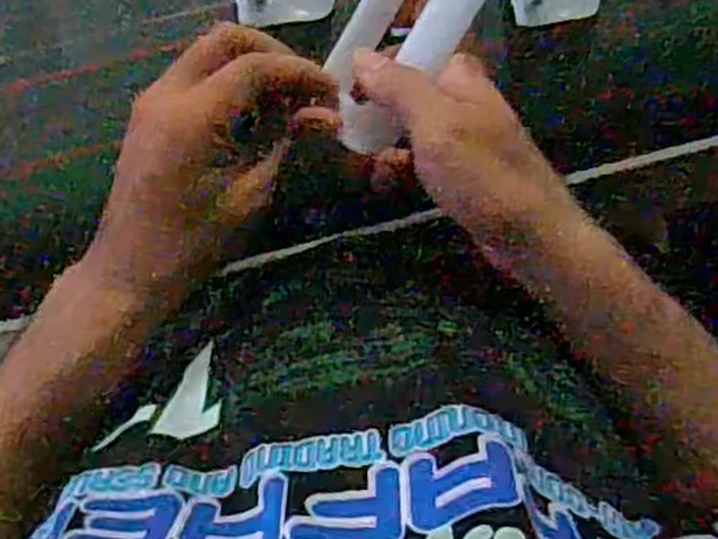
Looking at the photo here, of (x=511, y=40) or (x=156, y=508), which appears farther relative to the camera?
(x=511, y=40)

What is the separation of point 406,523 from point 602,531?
82mm

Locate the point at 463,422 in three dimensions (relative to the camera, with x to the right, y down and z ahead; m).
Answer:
(0.039, 0.056, 0.323)

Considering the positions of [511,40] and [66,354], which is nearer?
[66,354]

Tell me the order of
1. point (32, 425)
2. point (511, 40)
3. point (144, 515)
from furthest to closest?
point (511, 40), point (32, 425), point (144, 515)

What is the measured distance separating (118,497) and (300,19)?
280 mm

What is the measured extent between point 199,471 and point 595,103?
0.308m

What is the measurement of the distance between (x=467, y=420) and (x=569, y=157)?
229 mm

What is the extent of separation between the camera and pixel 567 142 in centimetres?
49.5

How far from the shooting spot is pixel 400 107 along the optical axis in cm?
38.8

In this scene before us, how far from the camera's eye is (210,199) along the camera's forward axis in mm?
394

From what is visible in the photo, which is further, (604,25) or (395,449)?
(604,25)

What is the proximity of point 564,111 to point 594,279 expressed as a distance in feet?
0.475

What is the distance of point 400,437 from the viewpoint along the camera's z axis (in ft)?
1.080

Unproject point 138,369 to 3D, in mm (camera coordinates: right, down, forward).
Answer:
(-99, 44, 392)

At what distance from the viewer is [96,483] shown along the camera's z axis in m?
0.345

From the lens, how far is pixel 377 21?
1.374ft

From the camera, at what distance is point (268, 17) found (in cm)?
47.9

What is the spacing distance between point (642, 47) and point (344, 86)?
19.3 cm

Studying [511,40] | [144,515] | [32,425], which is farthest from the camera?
[511,40]

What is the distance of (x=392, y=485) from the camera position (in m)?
0.313

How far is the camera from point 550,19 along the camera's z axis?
0.483 metres

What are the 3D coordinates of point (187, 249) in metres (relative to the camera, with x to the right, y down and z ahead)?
(-0.078, -0.010, 0.392)
